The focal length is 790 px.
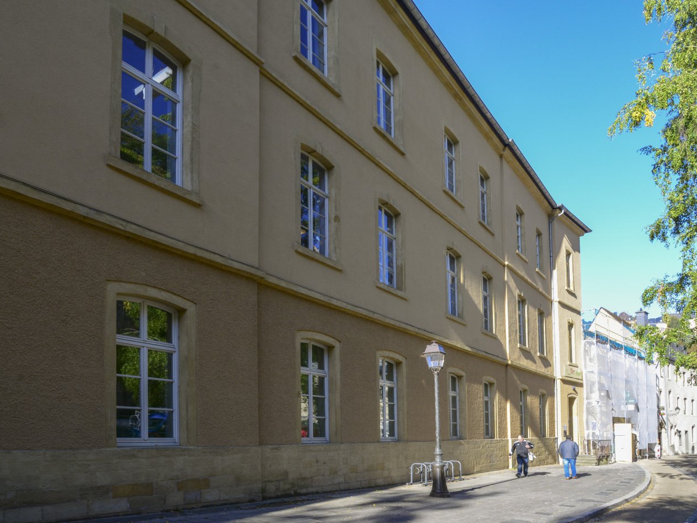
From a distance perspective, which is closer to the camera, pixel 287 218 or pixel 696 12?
pixel 287 218

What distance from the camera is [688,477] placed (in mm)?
26084

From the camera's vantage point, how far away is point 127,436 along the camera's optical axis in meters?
9.89

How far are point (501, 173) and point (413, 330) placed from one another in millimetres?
11856

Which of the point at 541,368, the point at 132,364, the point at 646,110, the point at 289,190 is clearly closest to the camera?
the point at 132,364

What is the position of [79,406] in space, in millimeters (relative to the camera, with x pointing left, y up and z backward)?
(3081, -1659, -9016)

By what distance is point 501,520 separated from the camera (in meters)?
11.5

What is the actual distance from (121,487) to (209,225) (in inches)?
155

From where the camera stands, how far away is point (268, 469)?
1248 centimetres

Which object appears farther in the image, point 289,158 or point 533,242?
point 533,242

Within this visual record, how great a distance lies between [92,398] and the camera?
920 cm

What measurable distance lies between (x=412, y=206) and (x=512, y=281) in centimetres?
1014

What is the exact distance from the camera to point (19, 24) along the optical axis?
8.75 m

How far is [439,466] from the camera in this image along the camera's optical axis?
578 inches

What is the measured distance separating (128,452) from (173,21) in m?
5.95

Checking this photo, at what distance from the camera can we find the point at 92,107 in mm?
9633

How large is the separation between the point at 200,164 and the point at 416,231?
9.57 metres

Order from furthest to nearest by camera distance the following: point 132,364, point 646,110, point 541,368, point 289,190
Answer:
point 541,368
point 646,110
point 289,190
point 132,364

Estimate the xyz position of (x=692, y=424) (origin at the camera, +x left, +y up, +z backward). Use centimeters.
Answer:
(-3064, -1455, -7054)

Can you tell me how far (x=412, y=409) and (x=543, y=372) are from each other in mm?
15019

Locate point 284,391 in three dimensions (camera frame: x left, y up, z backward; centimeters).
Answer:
(108, -220, -1332)

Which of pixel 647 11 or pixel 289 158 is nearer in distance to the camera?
pixel 289 158

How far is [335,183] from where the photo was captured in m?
15.9
